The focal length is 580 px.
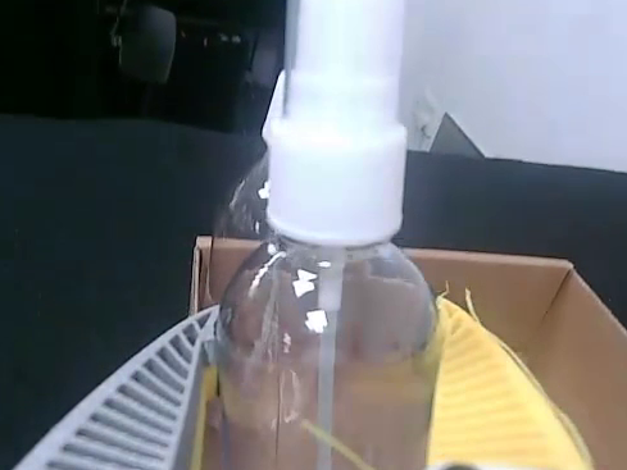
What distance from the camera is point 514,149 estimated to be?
3.547 feet

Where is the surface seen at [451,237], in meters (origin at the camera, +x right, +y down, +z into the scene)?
(0.084, 0.001, 0.356)

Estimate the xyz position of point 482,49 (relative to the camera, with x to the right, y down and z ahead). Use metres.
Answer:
(0.342, -0.376, 1.173)

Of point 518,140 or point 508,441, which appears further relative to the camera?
point 518,140

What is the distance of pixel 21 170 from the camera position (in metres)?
0.32

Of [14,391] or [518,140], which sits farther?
[518,140]

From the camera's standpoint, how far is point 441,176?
41.9cm

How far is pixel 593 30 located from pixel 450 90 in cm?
42.4

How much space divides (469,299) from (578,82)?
813mm

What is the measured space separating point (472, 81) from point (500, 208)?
2.932 ft

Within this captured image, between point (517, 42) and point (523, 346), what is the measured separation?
95.3cm

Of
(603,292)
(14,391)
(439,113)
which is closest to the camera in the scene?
(14,391)

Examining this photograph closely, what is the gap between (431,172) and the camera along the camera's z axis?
420mm

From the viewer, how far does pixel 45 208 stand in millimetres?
295

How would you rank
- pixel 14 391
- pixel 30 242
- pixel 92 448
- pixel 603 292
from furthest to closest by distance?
pixel 603 292, pixel 30 242, pixel 14 391, pixel 92 448

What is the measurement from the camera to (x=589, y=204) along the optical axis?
431 millimetres

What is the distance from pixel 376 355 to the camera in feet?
0.33

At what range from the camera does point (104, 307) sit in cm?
24.7

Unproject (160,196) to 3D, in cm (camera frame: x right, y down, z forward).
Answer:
(-8.6, -2.2, 32.6)

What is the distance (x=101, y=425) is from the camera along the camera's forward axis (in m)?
0.09

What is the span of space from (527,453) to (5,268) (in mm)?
237

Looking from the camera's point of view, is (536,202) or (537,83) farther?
(537,83)

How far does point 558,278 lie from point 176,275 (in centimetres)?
16.7
